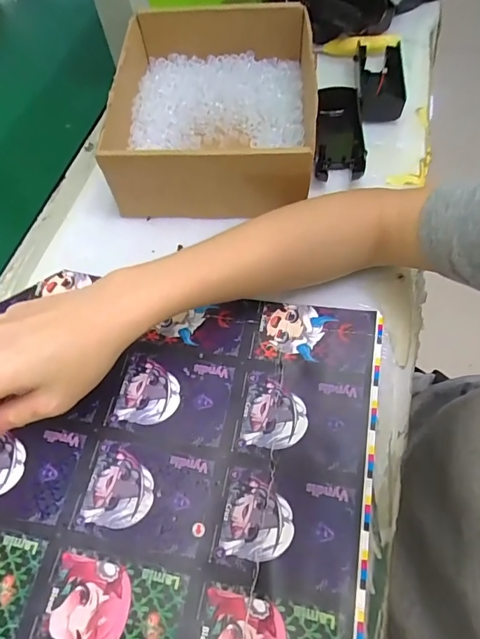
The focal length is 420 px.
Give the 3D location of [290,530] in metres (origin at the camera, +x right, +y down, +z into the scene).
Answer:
(0.031, 0.130, 0.260)

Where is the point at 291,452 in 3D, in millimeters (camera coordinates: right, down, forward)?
(34, 88, 280)

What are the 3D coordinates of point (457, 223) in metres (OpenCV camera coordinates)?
(0.130, -0.057, 0.253)

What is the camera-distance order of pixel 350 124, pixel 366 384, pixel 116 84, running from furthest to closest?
pixel 350 124 > pixel 116 84 > pixel 366 384

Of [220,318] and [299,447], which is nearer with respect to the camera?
[299,447]

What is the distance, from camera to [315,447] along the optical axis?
28.0 centimetres

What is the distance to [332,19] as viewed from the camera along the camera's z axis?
17.73 inches

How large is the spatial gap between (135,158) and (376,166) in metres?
0.221

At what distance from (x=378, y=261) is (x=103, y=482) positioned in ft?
0.808

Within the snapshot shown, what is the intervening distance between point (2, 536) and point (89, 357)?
5.17 inches

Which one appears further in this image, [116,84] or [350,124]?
[350,124]

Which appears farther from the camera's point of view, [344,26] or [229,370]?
[344,26]

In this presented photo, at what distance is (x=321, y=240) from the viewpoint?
0.295m

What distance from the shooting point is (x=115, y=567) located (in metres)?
0.256

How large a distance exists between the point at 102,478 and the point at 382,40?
0.505 metres

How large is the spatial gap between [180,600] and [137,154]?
29.9 centimetres

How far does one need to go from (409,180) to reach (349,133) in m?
0.097

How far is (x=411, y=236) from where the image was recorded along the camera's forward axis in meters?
0.294

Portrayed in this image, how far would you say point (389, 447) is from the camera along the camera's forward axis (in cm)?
28.2

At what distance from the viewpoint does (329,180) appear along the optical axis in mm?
392

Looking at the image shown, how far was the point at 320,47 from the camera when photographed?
1.525 feet

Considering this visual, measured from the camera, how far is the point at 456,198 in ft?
0.847

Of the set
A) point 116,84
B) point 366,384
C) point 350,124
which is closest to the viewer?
point 366,384
